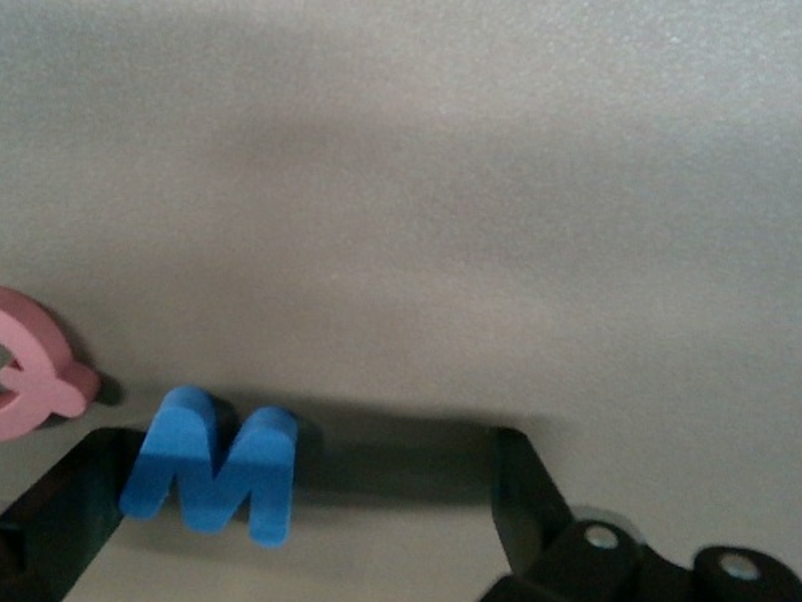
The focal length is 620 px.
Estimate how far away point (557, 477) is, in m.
0.14
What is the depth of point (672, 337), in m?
0.14
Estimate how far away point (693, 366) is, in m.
0.14
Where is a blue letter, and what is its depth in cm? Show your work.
Pixel: (178, 448)
Edges: (141, 447), (292, 480)
Size in pixels = √((292 − 141)² + (480 − 447)²) = 155 px
True size ≈ 3.3 cm
Distance from the camera = focal length × true size / size in pixels = 620 × 3.3 / 155 = 13.2 cm
